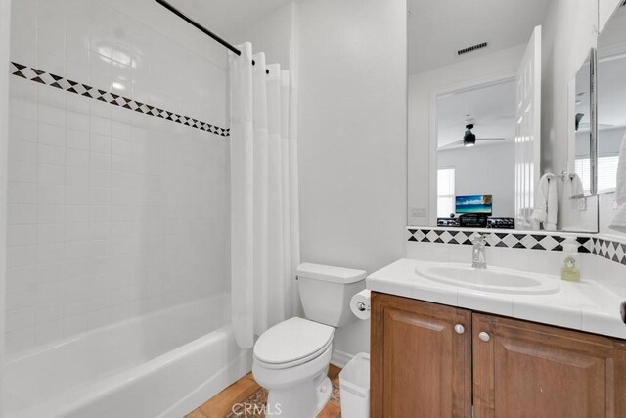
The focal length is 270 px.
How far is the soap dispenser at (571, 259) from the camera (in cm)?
111.0
